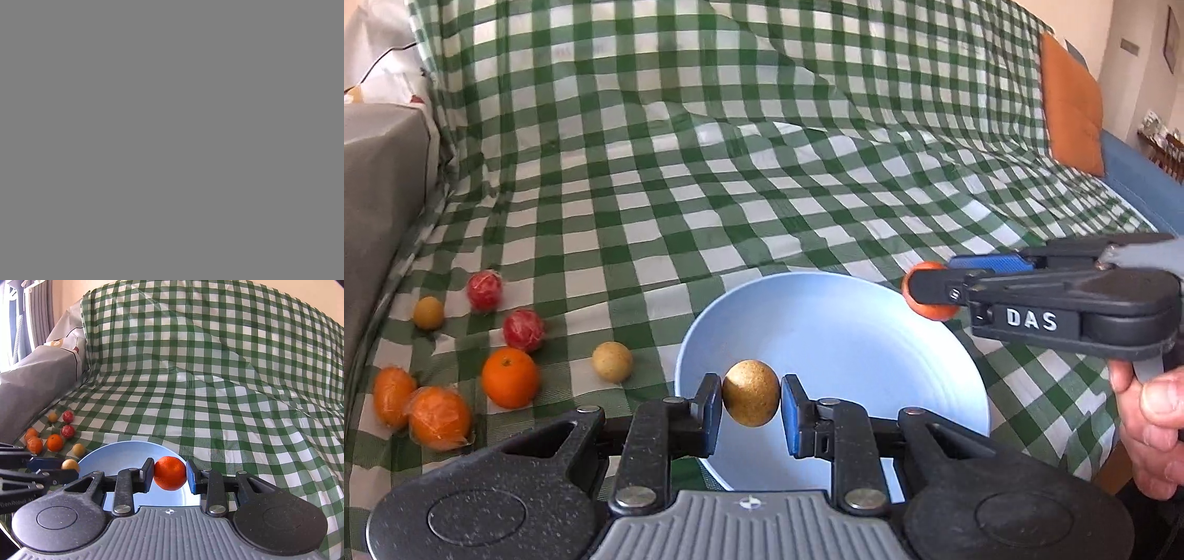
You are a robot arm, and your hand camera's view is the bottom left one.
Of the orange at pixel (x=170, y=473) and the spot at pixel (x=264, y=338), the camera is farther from the spot at pixel (x=264, y=338).
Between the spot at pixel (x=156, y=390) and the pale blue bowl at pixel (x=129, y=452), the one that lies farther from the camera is the spot at pixel (x=156, y=390).
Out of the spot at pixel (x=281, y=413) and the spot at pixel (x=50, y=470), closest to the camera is the spot at pixel (x=50, y=470).
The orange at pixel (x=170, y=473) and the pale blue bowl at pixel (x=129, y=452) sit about 17.2 cm from each other.
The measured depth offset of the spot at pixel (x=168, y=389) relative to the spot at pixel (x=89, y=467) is 24.9 cm.
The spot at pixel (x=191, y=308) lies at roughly 46.6 cm from the camera.
